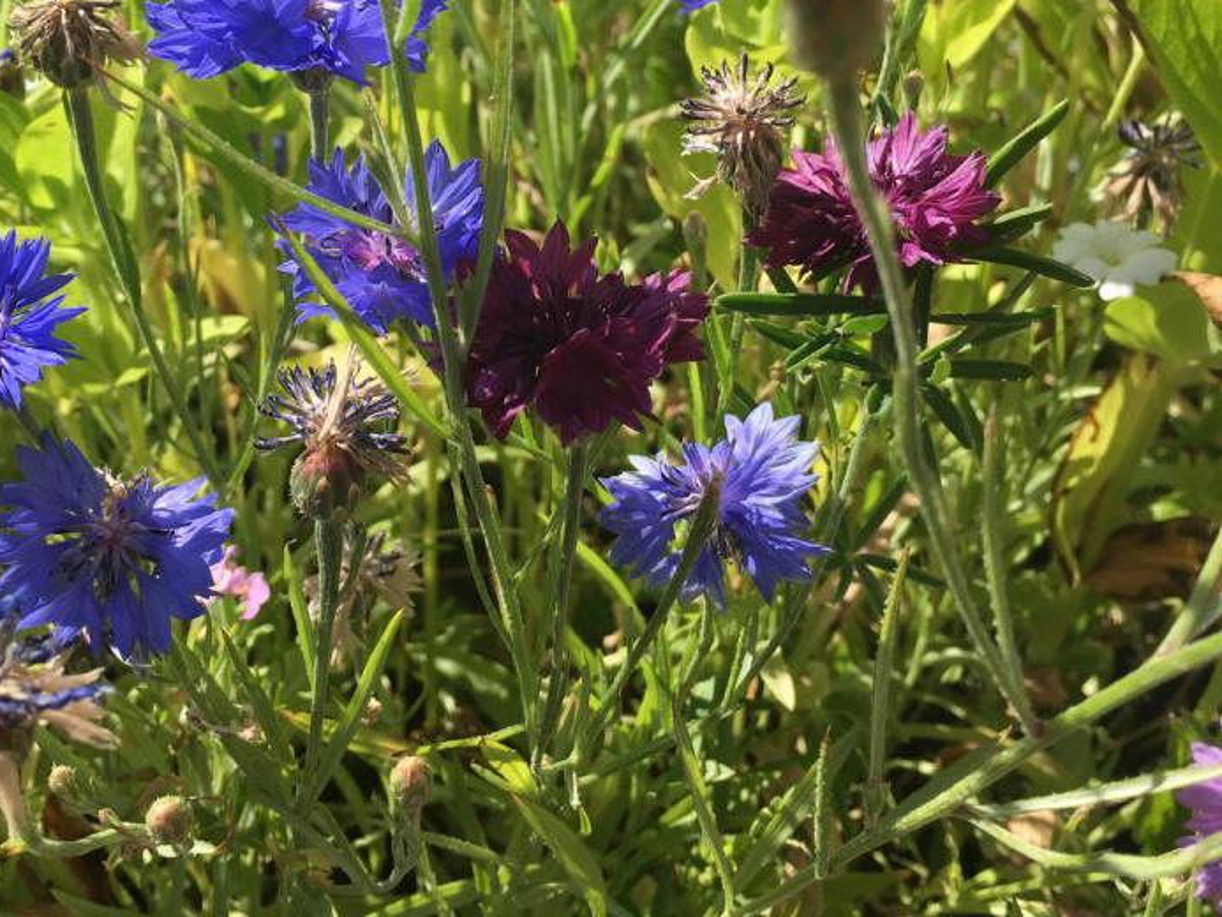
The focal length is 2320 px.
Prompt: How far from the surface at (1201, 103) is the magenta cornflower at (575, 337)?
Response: about 15.9 cm

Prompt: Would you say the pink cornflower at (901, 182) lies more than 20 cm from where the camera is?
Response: yes

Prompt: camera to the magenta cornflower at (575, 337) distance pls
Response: about 34.5 cm

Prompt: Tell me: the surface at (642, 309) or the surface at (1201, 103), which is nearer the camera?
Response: the surface at (642, 309)

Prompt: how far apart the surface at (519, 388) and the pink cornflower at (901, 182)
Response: about 6.9 cm

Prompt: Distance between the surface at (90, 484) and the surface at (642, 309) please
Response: about 9.7 cm

